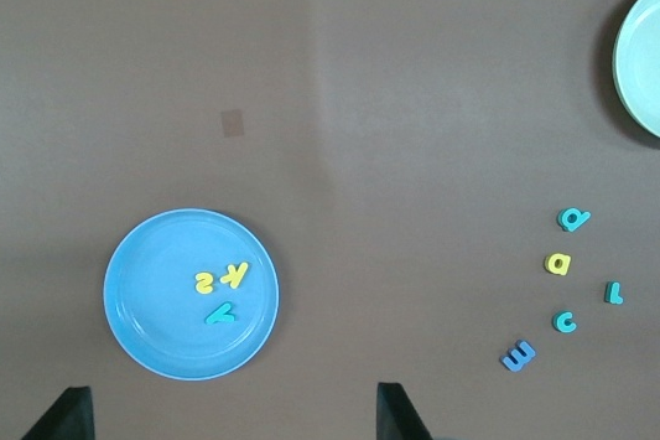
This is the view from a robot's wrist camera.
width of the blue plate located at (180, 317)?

19.6 centimeters.

